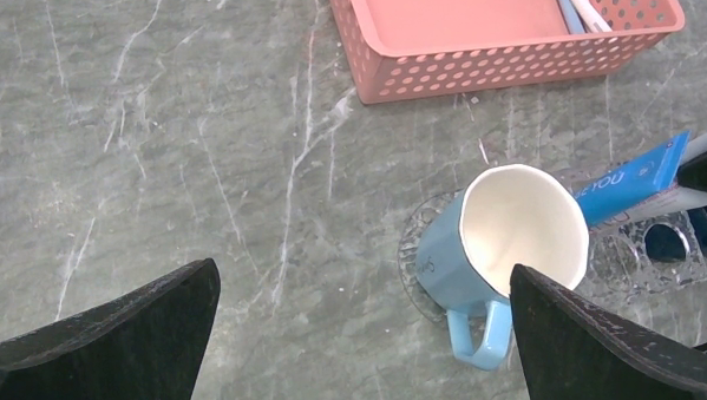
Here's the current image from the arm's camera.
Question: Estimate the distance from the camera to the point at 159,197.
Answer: Its depth is about 14.4 inches.

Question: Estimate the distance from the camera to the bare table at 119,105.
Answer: Its depth is about 15.1 inches.

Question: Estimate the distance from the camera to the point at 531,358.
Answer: Its depth is about 4.8 inches.

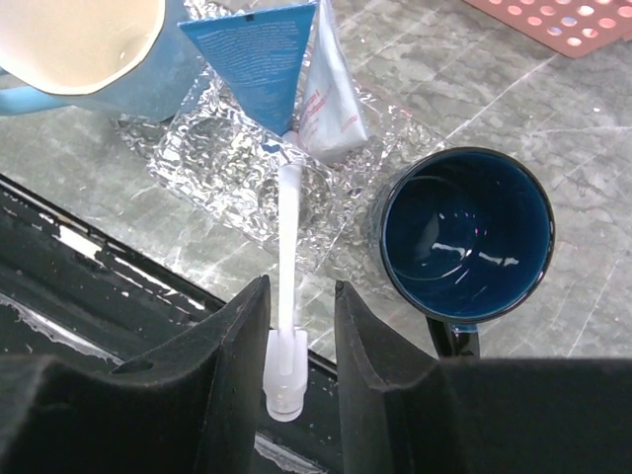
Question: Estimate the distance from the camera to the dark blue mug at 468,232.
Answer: Its depth is about 11.2 inches.

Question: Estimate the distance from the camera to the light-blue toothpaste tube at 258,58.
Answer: Its depth is about 6.4 inches.

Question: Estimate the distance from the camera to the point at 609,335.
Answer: Its depth is about 12.3 inches.

